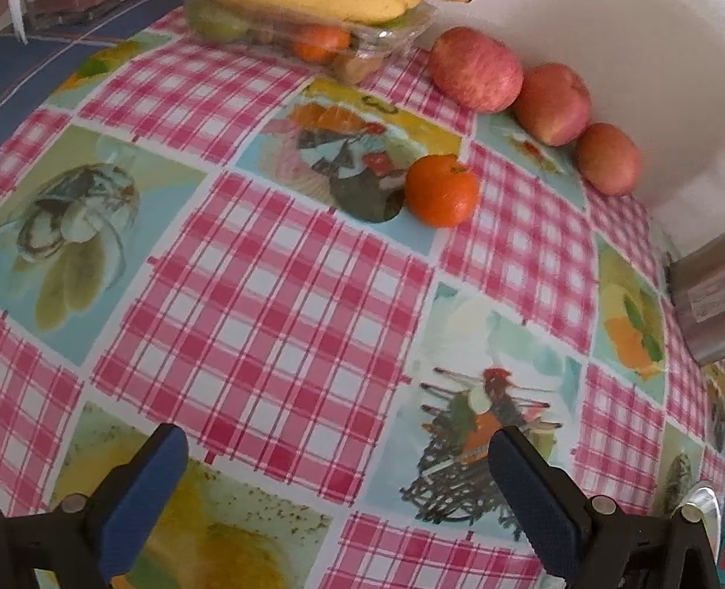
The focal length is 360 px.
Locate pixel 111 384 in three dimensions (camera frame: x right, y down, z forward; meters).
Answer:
(-0.100, 0.035, 0.116)

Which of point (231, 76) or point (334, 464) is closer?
point (334, 464)

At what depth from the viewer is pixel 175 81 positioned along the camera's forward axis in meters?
0.183

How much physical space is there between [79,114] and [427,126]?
0.762ft

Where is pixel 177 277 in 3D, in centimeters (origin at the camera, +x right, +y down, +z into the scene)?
(-7.9, -0.8, 14.2)

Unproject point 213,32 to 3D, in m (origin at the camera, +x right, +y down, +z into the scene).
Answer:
(-0.105, -0.199, 0.202)

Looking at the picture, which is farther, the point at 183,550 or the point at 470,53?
the point at 470,53

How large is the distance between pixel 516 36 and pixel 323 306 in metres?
0.309

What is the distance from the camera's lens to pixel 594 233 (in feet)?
0.815

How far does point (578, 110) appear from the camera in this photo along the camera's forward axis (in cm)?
24.0

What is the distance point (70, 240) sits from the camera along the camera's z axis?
0.130 m

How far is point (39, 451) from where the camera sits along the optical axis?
0.306 feet

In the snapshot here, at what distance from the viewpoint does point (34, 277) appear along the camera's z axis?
11.8 centimetres

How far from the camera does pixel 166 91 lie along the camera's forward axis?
7.01 inches

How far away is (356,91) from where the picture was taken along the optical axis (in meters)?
0.227

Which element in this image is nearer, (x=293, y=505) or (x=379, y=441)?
(x=293, y=505)

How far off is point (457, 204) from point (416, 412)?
0.330 feet

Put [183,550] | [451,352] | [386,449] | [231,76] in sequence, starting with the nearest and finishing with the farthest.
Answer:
[183,550] → [386,449] → [451,352] → [231,76]

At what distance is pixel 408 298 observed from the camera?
0.173m

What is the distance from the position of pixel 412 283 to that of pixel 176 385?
11.7cm

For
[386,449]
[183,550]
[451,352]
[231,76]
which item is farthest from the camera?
[231,76]

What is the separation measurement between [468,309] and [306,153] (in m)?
0.120

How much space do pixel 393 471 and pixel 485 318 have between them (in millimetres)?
91
